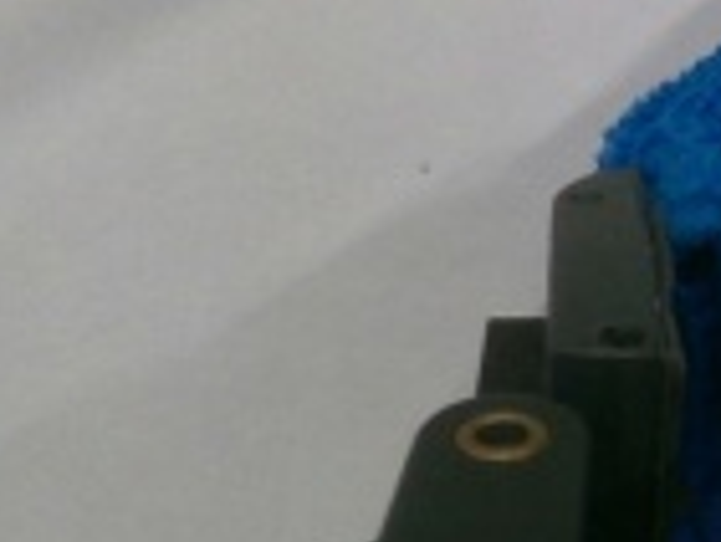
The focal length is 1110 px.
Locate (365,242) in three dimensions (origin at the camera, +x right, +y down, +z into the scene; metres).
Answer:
(0.001, -0.003, 0.118)

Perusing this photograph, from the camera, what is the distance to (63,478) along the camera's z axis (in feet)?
0.365

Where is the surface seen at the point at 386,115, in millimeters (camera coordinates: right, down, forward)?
(3, -17, 123)

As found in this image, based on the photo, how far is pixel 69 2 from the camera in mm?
130

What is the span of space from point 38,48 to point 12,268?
0.084 feet

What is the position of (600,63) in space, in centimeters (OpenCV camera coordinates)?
(2.7, -2.4, 12.3)

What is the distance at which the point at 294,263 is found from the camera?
0.384 feet

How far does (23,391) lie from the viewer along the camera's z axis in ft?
0.375

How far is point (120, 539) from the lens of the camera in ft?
0.357

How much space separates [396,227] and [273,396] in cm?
2.1

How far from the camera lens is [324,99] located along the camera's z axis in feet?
0.406

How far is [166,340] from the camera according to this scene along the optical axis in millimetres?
115

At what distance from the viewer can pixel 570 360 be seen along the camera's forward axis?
0.237ft

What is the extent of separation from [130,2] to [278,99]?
2.1cm

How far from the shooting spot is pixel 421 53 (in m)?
0.125
